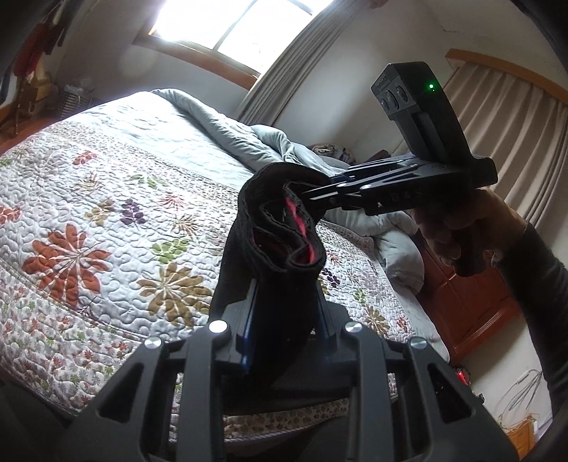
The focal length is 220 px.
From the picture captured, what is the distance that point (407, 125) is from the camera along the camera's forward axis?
147 mm

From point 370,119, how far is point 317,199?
264.7 cm

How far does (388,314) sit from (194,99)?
1606 millimetres

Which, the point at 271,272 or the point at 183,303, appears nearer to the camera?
the point at 271,272

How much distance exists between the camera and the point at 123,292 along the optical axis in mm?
266

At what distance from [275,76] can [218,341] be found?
211.3cm

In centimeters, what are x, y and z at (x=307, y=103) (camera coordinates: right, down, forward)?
(21.0, -129.4, 190.8)

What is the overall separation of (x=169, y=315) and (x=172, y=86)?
7.087 feet

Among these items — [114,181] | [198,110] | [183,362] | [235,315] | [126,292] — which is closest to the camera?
[183,362]

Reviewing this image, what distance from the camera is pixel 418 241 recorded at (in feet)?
4.067

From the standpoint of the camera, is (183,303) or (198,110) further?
(198,110)

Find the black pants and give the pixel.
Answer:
[269, 231]

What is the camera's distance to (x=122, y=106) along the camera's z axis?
2.427 ft

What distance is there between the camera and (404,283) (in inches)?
39.55

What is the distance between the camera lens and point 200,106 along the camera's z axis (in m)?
1.132

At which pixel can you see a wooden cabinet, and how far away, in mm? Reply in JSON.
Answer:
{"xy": [461, 302], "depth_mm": 871}

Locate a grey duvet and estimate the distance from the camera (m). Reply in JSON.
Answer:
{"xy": [220, 141], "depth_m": 1.121}

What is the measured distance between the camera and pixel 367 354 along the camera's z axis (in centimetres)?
6.6

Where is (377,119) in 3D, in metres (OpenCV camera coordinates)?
(1.091, -1.344, 2.188)

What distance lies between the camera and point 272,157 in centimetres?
112.0
